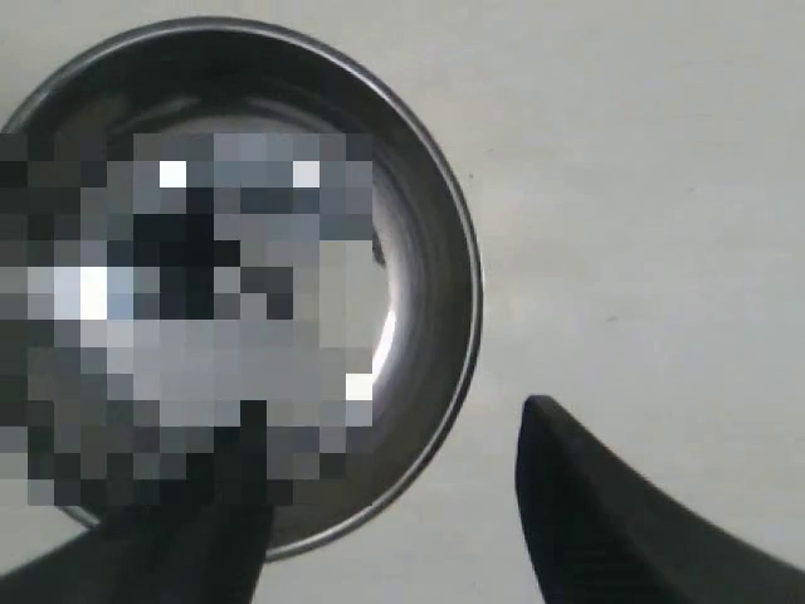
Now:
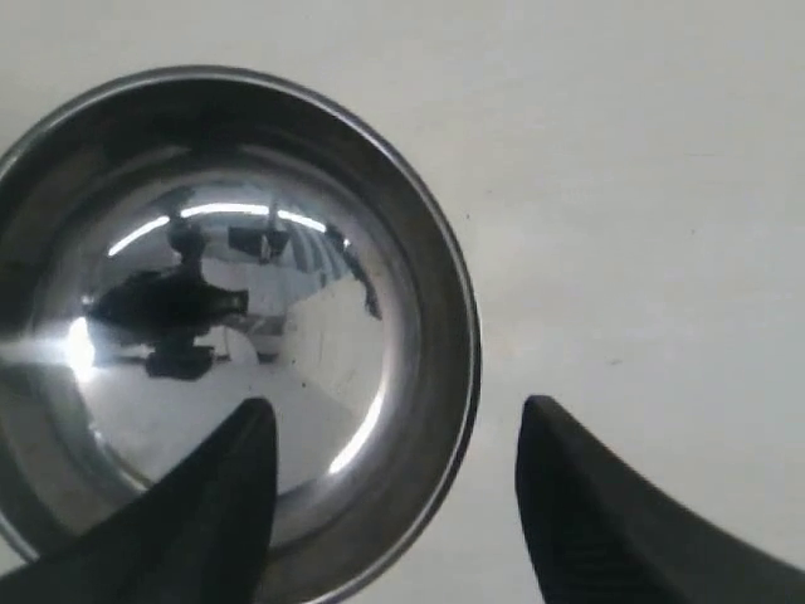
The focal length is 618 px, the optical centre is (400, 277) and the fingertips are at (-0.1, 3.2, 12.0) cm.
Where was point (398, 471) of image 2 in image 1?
[398, 417]
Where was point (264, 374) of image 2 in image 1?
[274, 323]
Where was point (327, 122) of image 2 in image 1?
[335, 73]
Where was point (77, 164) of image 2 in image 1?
[94, 113]
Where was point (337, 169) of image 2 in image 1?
[344, 121]
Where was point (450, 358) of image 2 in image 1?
[452, 307]
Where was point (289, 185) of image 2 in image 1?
[296, 138]
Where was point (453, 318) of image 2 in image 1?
[456, 267]
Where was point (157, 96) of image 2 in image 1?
[172, 46]
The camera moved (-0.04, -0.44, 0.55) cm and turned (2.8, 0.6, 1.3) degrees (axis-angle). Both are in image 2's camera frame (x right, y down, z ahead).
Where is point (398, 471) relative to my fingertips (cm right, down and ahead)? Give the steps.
In image 1: (398, 417)
Lens distortion: small
Without the rotation = (398, 417) rotated by (-2.8, -0.6, -1.3) degrees = (395, 449)
Parallax in y = 449 - 471 = -22 px
Pixels from centre = 449 - 277 = 172 px
Depth = (focal length × move down - pixels from centre × move ahead) / parallax = (618 × (-0.44) - 172 × 0.55) / (-22) = (-271.92 - 94.6) / (-22) = -366.52 / (-22) = 16.7 cm
Right of the camera = (x - centre x) × depth / focal length = (398 - 400) × 16.7 / 618 = -0.1 cm
Down from the camera = (y - centre y) × depth / focal length = (471 - 277) × 16.7 / 618 = 5.2 cm
Offset = (right, down, depth) - fingertips = (-0.1, 5.2, 16.7) - (-0.1, 3.2, 12.0) = (0.0, 2.0, 4.7) cm
Would closing now pinch that exact spot? no
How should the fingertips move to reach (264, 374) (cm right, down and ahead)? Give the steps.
In image 1: (274, 323)
Lens distortion: small
Without the rotation = (274, 323) rotated by (-2.8, -0.6, -1.3) degrees = (268, 357)
Parallax in y = 357 - 374 = -17 px
Pixels from centre = 357 - 277 = 80 px
Depth = (focal length × move down - pixels from centre × move ahead) / parallax = (618 × (-0.44) - 80 × 0.55) / (-17) = (-271.92 - 44) / (-17) = -315.92 / (-17) = 18.6 cm
Right of the camera = (x - centre x) × depth / focal length = (264 - 400) × 18.6 / 618 = -4.1 cm
Down from the camera = (y - centre y) × depth / focal length = (374 - 277) × 18.6 / 618 = 2.9 cm
Offset = (right, down, depth) - fingertips = (-4.1, 2.9, 18.6) - (-0.1, 3.2, 12.0) = (-4.0, -0.3, 6.6) cm
Would closing now pinch that exact spot? no
